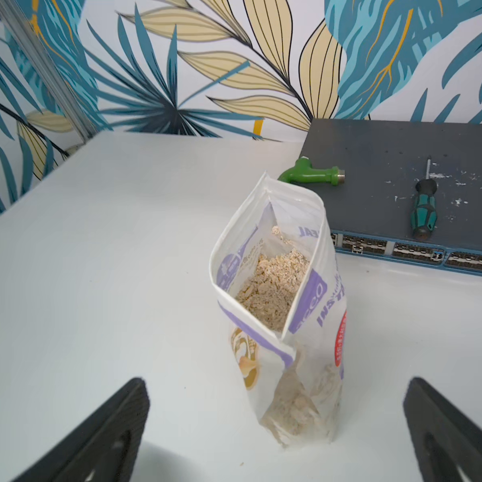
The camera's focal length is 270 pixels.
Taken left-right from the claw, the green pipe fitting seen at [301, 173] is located 4 cm to the right.
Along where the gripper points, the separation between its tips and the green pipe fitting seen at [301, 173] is 37 cm.
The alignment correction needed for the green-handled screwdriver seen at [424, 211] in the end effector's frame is 18 cm to the right and 4 cm down.
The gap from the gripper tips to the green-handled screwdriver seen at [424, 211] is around 32 cm.
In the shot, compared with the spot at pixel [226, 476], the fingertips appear higher.
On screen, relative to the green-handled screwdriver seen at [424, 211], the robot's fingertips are lower.
